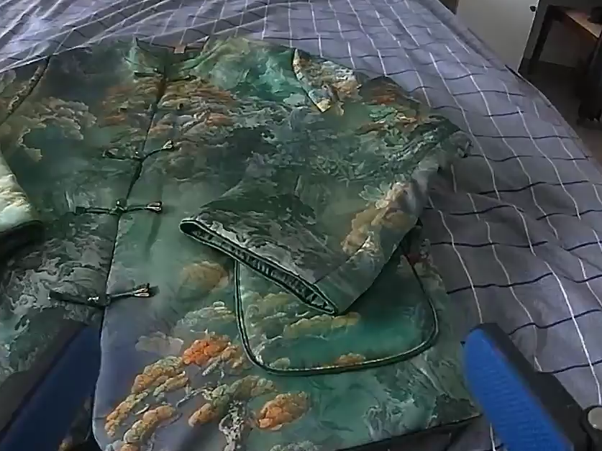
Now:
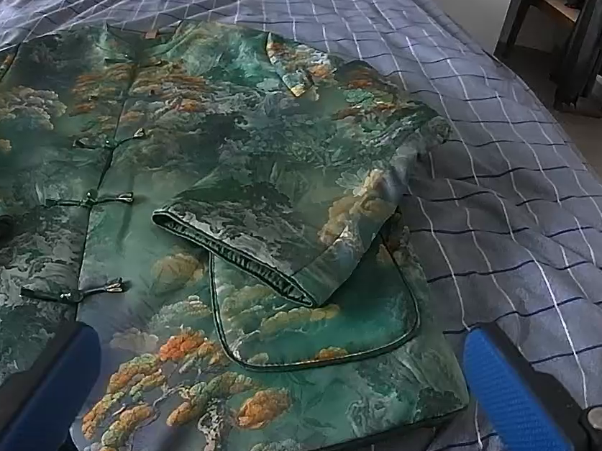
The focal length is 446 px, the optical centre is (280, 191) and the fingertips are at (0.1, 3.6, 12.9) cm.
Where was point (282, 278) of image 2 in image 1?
[305, 285]
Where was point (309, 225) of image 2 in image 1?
[332, 235]
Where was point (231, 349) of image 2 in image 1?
[253, 353]
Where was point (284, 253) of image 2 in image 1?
[307, 261]
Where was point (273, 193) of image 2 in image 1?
[298, 205]
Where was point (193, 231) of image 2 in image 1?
[220, 239]
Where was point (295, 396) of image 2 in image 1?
[314, 400]
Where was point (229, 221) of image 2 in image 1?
[254, 230]
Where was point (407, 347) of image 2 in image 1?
[425, 354]
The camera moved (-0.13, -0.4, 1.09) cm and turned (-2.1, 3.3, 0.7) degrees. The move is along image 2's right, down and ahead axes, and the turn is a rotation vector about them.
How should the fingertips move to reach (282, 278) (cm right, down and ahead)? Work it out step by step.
In image 1: (305, 285)
Lens distortion: too large to triangulate
Depth ≈ 29.1 cm
Right of the camera = (x - centre x) × depth / focal length = (282 - 280) × 29.1 / 446 = 0.1 cm
Down from the camera = (y - centre y) × depth / focal length = (278 - 191) × 29.1 / 446 = 5.7 cm
Offset = (right, down, depth) - fingertips = (0.1, 5.7, 29.1) - (0.1, 3.6, 12.9) = (0.0, 2.1, 16.2) cm
Between the fingers? no
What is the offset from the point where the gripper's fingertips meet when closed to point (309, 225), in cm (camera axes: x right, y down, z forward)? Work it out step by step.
In image 1: (332, 235)
Lens distortion: small
Corrected for the turn = (332, 235) rotated by (2.1, -3.3, -0.7) degrees = (306, 218)
Parallax in y = 218 - 225 = -7 px, too small to triangulate
Depth ≈ 32.4 cm
Right of the camera = (x - centre x) × depth / focal length = (309 - 280) × 32.4 / 446 = 2.1 cm
Down from the camera = (y - centre y) × depth / focal length = (225 - 191) × 32.4 / 446 = 2.5 cm
Offset = (right, down, depth) - fingertips = (2.1, 2.5, 32.4) - (0.1, 3.6, 12.9) = (2.0, -1.1, 19.5) cm
Between the fingers? no
